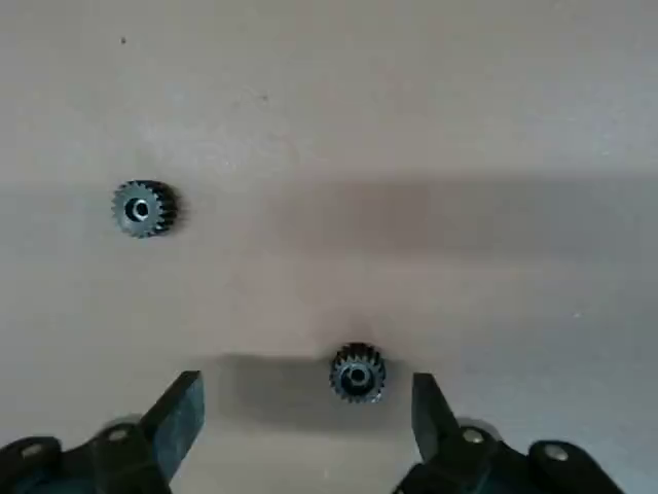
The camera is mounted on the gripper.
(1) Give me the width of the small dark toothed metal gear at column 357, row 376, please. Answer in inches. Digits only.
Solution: 0.8
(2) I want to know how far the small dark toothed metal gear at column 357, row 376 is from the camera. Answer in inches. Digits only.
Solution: 6.2
